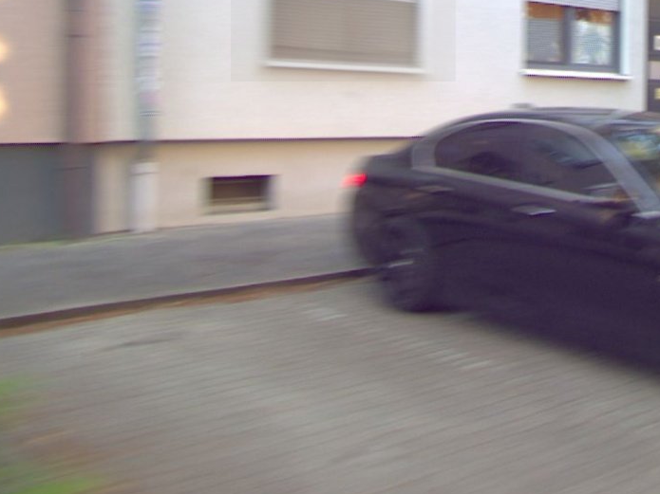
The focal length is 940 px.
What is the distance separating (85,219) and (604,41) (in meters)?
7.55

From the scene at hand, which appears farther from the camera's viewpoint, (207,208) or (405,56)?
(405,56)

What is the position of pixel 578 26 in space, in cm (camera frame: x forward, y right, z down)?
(1253, 342, -292)

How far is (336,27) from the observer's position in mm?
10260

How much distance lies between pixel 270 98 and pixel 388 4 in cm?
209

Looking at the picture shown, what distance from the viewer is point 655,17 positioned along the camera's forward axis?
1416 centimetres

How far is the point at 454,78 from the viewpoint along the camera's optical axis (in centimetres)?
1110

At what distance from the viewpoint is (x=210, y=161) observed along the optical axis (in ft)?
31.9

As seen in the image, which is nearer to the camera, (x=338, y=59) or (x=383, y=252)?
(x=383, y=252)

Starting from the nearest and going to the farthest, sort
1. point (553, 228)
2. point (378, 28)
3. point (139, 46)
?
point (553, 228)
point (139, 46)
point (378, 28)

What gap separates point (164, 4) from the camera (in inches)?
358

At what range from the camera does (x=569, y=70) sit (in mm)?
12066

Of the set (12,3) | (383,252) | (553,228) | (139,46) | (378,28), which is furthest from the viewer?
(378,28)

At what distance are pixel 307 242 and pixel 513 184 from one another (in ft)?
10.8

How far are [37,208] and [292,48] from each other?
9.59 ft

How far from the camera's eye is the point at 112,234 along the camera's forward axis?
9091 mm

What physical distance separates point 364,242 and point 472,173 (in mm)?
1321

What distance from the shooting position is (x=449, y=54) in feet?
36.2

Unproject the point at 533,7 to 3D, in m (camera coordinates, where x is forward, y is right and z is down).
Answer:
(14.17, 3.14, -3.57)

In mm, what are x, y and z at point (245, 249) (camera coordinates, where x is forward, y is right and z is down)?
(8426, -691, 10)

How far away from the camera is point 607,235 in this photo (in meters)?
5.15

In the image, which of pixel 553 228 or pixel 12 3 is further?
pixel 12 3

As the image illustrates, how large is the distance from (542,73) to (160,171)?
5170mm
